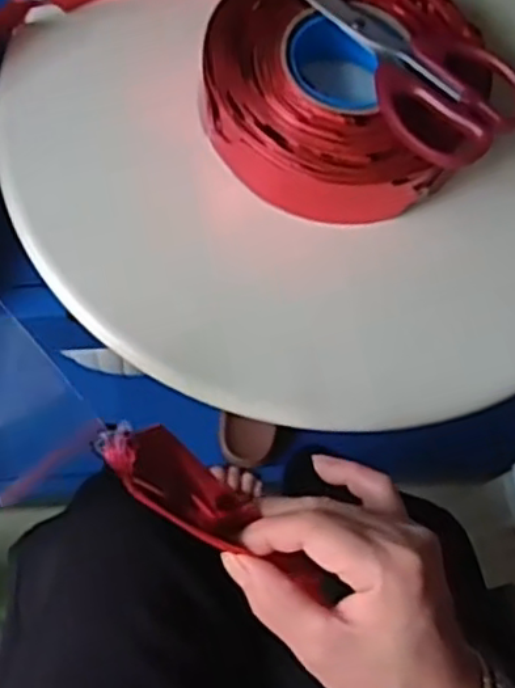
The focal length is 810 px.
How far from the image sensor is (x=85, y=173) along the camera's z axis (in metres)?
0.49

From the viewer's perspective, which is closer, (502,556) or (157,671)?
(157,671)

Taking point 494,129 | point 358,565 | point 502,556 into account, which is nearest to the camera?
point 358,565

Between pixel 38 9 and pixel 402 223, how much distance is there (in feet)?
0.89

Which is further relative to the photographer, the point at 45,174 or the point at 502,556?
the point at 502,556

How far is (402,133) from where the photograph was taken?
1.530 feet

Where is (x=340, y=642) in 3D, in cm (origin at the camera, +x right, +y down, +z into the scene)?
(3.2, 12.0, 32.5)

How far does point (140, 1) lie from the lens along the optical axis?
0.52m

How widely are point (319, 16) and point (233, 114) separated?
86 mm

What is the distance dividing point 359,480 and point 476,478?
0.49 meters

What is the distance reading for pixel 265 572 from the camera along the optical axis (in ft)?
1.11

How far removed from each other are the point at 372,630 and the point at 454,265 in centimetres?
25.6

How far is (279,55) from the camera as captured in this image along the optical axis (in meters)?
0.48

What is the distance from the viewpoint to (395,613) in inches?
12.43

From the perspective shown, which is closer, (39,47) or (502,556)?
(39,47)

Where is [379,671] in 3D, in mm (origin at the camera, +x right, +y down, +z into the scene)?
(47, 128, 319)

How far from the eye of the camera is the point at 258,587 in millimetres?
339

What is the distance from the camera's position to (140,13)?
51.9 centimetres

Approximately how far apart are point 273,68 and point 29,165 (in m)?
0.16

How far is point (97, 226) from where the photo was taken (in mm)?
483

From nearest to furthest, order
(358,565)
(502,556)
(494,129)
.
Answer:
(358,565) < (494,129) < (502,556)

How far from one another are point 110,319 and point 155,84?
15.5 cm

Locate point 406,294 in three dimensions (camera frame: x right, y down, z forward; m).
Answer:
(0.089, -0.030, 0.503)
